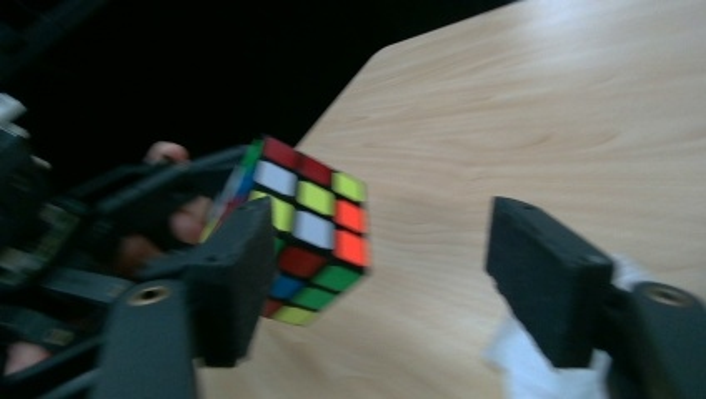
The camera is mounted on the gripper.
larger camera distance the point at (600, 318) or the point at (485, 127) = point at (485, 127)
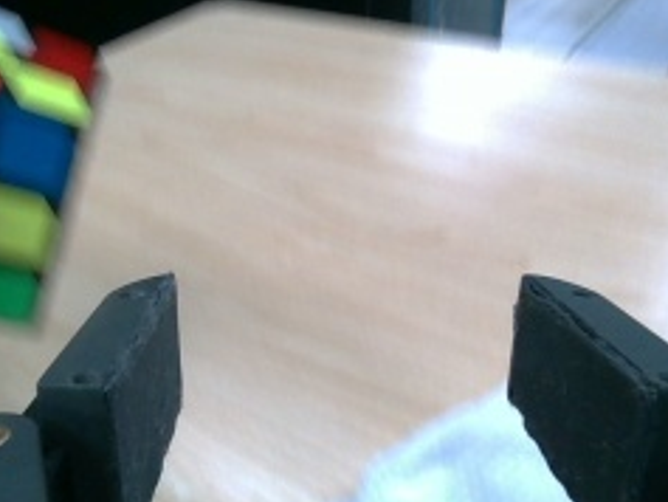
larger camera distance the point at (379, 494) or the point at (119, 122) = point at (119, 122)
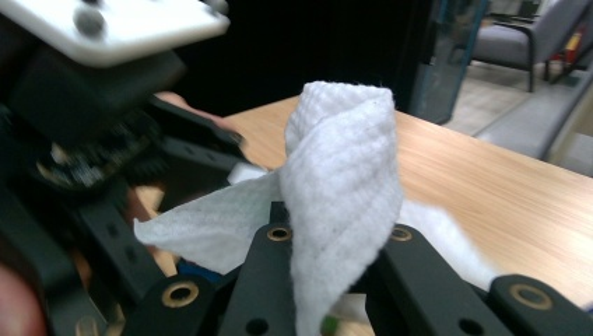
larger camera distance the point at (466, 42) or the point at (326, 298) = point at (466, 42)
